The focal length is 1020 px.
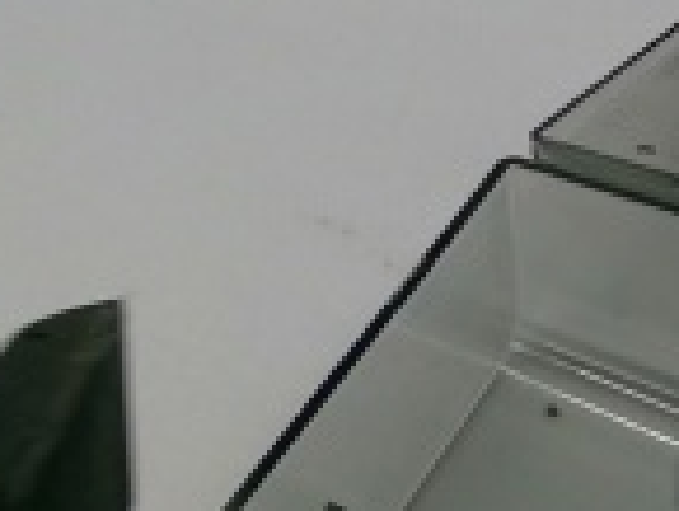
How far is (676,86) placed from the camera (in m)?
0.225

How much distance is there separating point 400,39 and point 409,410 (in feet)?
0.446

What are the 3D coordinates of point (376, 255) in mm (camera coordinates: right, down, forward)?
(8, 0, 222)

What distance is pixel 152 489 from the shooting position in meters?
0.191

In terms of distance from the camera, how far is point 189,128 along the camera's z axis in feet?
0.871

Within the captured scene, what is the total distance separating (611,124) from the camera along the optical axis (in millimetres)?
213

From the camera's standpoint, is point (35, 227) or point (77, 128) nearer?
point (35, 227)

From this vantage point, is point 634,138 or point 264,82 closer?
point 634,138

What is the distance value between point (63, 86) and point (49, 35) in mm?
31

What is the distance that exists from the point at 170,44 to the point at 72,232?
0.074 meters

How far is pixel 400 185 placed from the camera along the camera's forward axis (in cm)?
23.5

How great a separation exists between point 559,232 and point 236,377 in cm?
7.3

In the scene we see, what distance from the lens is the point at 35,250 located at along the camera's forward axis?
245mm

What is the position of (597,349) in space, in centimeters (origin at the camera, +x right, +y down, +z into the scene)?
(4.7, 1.7, 18.6)

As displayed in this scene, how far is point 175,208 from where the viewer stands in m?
0.245

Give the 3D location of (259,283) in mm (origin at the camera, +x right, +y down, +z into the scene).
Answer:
(-17, 6, 223)

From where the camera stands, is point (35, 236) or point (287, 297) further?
point (35, 236)

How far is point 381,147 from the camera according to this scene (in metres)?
0.245

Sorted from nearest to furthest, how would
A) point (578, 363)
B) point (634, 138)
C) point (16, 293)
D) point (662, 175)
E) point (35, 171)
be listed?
point (662, 175), point (578, 363), point (634, 138), point (16, 293), point (35, 171)

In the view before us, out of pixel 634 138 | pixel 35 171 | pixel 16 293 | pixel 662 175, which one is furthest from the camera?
pixel 35 171

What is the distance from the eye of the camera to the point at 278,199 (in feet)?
0.789

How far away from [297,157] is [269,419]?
0.077 meters

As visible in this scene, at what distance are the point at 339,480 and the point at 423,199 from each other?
0.092 metres
